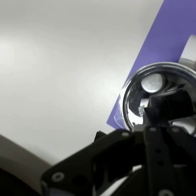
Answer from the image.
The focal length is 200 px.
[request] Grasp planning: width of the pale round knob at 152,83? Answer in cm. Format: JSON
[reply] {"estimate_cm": 2.2}
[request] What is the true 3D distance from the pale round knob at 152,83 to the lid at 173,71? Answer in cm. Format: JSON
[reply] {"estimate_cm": 2.1}
